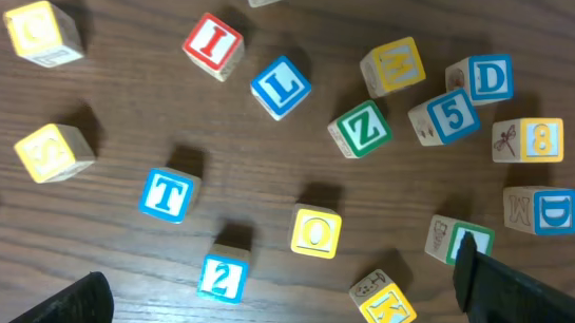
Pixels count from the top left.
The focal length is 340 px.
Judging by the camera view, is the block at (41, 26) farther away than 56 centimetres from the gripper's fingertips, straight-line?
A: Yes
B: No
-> B
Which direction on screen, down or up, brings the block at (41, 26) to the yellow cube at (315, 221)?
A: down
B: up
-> A
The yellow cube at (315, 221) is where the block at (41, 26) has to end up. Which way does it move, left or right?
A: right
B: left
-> A
